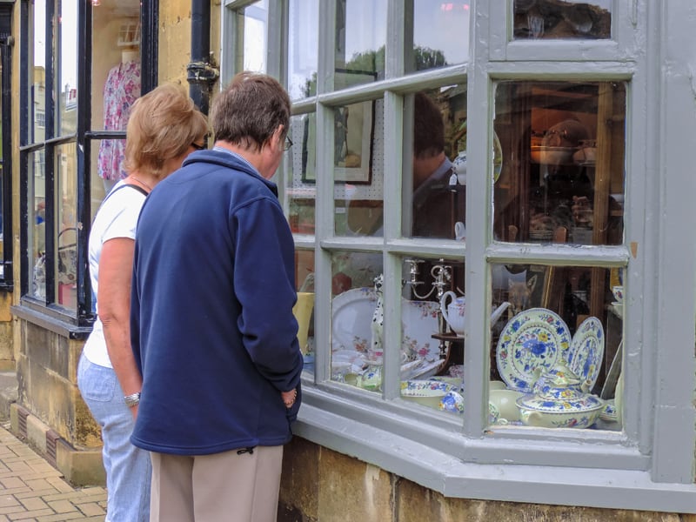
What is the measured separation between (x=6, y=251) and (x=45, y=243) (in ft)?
7.08

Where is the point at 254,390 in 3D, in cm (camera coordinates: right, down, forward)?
(-25, 35, 226)

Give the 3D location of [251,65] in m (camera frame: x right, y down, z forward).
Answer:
(-0.38, -0.78, 3.34)

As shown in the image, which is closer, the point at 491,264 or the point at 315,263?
the point at 491,264

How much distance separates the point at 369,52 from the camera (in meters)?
2.78

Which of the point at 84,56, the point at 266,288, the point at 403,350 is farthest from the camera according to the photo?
the point at 84,56

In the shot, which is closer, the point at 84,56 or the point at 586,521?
the point at 586,521

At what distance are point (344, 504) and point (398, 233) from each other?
89 centimetres

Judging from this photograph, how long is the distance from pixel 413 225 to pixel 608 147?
63 cm

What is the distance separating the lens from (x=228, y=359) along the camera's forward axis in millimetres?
2205

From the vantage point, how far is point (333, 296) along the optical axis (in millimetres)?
2891

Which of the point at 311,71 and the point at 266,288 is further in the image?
the point at 311,71

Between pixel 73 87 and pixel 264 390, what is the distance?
9.85ft

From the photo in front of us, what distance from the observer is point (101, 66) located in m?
4.58

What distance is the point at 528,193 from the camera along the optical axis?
2.35 m

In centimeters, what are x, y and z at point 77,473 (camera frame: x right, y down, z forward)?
(-145, 114, 447)

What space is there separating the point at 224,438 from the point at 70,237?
2903 mm

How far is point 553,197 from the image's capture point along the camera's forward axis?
234 cm

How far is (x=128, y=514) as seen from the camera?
8.79ft

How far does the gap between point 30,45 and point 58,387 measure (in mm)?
2299

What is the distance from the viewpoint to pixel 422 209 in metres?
2.57

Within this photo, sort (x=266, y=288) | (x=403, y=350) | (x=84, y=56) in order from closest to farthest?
(x=266, y=288)
(x=403, y=350)
(x=84, y=56)

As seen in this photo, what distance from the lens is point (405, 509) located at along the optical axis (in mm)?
2443
